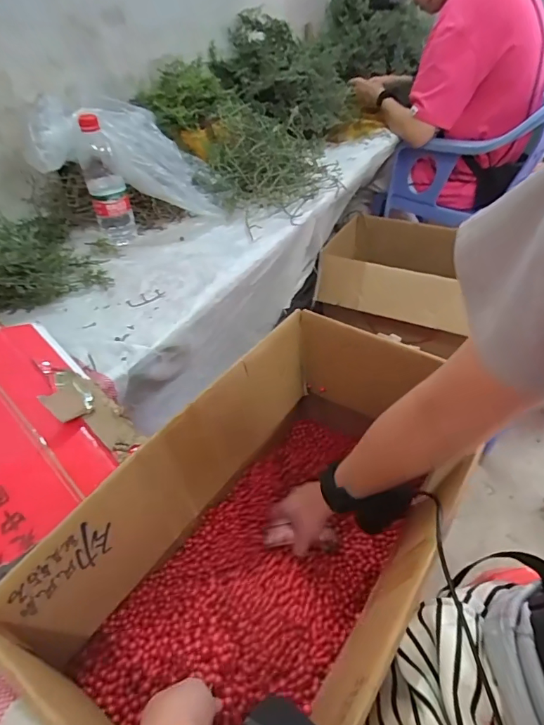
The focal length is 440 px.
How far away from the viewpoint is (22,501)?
42.9 cm

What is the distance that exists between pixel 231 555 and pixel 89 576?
0.203m

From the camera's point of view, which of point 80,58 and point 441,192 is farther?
point 441,192

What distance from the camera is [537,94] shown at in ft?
3.861

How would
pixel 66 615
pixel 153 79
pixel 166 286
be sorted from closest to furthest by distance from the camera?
pixel 66 615 < pixel 166 286 < pixel 153 79

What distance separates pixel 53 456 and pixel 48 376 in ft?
0.347

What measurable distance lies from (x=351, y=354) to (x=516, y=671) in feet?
1.121

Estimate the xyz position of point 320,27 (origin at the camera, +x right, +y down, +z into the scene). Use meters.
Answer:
(0.176, -1.210, 1.605)

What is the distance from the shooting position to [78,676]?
40.0cm

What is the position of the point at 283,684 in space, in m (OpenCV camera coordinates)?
(0.010, 0.292, 0.402)

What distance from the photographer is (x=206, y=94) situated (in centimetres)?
97.0

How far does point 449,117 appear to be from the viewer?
44.90 inches

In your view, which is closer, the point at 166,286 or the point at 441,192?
the point at 166,286

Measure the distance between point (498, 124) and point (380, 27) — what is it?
0.588m

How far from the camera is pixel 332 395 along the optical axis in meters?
0.602

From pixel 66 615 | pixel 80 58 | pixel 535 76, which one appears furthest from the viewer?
pixel 535 76

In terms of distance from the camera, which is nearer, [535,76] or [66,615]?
[66,615]

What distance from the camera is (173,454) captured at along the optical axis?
1.465 feet

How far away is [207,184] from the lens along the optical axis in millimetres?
926

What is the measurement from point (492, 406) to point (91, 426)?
0.395 meters

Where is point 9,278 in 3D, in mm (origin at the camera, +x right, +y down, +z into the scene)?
(-392, -125, 663)

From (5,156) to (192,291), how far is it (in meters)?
0.452

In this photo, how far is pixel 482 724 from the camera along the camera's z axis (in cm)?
29.3
